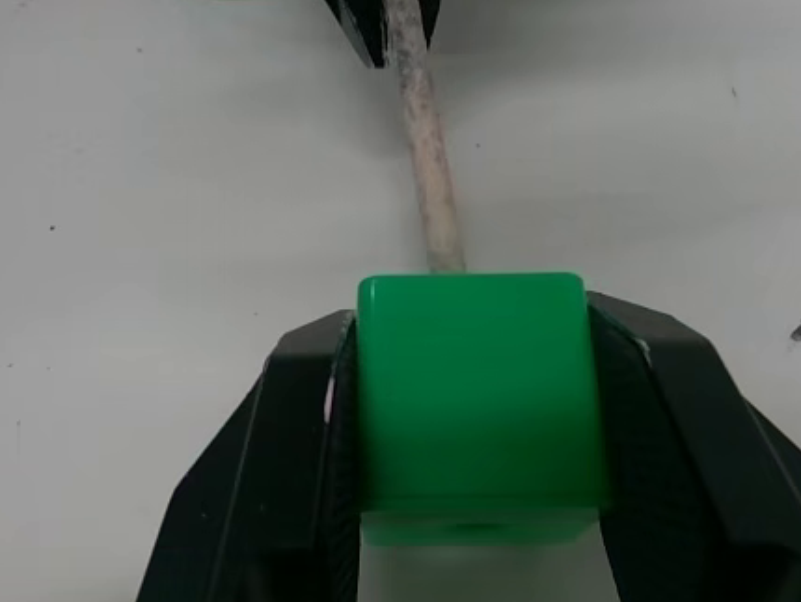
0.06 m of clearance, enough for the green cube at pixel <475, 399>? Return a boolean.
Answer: True
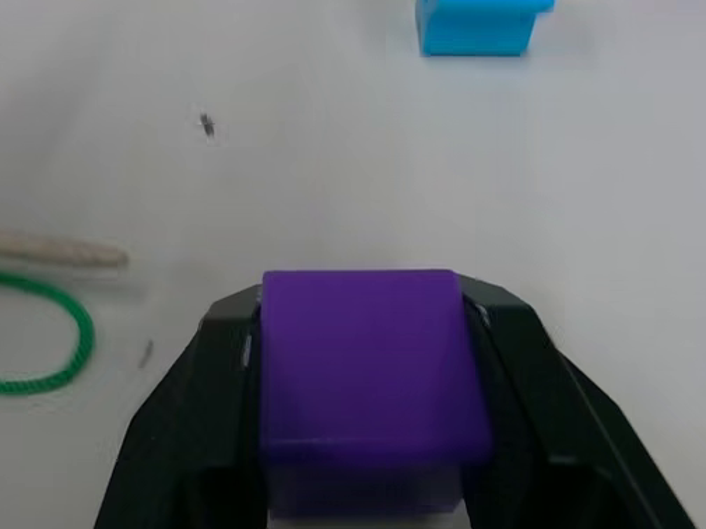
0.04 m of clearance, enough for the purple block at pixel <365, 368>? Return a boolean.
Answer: True
